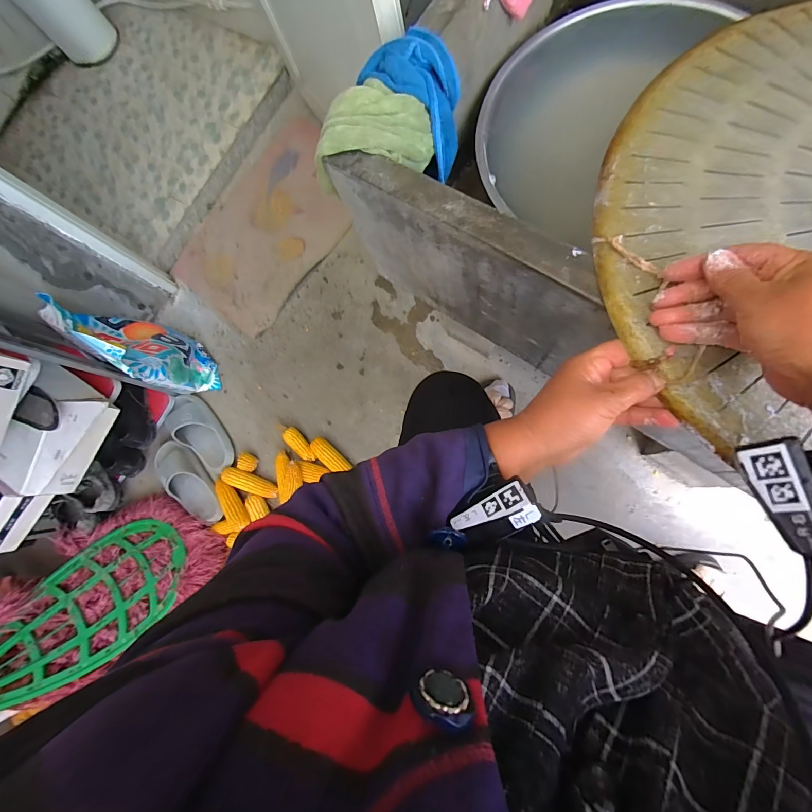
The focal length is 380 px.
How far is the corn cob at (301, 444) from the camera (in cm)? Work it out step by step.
Endpoints: (285, 428), (313, 461)
Physical span ≈ 12.3 cm
Span in pixels = √((313 − 285)² + (461 − 428)²) = 43 px
Distance = focal length × physical span / span in pixels = 380 × 12.3 / 43 = 108.7 cm
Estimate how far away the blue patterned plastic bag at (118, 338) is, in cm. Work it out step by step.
Endpoints: (39, 315), (220, 375)
Physical span ≈ 51.0 cm
Span in pixels = √((220 − 39)² + (375 − 315)²) = 191 px
Distance = focal length × physical span / span in pixels = 380 × 51.0 / 191 = 101.5 cm
